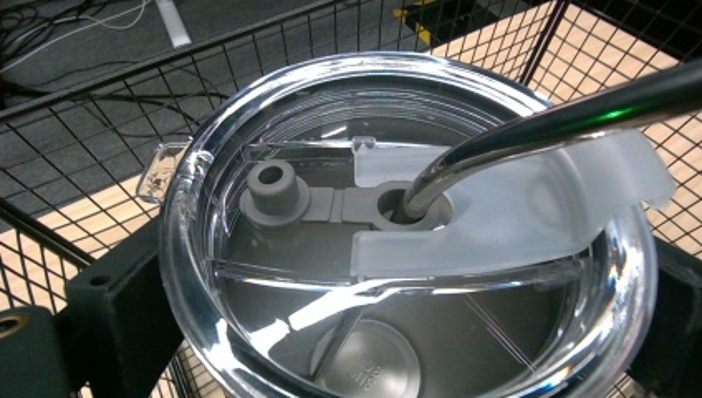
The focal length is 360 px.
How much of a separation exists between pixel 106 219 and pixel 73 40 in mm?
1655

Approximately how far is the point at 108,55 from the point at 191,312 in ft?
5.69

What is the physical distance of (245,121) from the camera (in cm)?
11.0

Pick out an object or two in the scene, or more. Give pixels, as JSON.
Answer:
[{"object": "clear lid", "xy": [413, 224]}]

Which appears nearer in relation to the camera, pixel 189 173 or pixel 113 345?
pixel 113 345

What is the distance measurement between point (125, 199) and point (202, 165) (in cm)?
22.2

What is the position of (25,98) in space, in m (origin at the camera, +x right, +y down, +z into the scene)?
(-1.159, -0.356, 1.274)

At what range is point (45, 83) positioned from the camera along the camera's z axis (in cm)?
132.2

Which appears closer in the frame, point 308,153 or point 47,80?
point 308,153

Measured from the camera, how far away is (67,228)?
0.27m

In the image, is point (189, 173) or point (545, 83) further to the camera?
point (545, 83)

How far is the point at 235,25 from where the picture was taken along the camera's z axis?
4.993 ft

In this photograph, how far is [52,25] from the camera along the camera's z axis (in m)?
1.52

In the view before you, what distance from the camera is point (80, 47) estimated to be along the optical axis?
56.76 inches

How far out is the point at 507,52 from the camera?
16.13 inches

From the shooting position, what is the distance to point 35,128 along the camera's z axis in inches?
47.15

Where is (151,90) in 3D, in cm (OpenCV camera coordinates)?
(-72.4, -39.4, 130.3)

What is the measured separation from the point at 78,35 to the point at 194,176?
1.89 metres
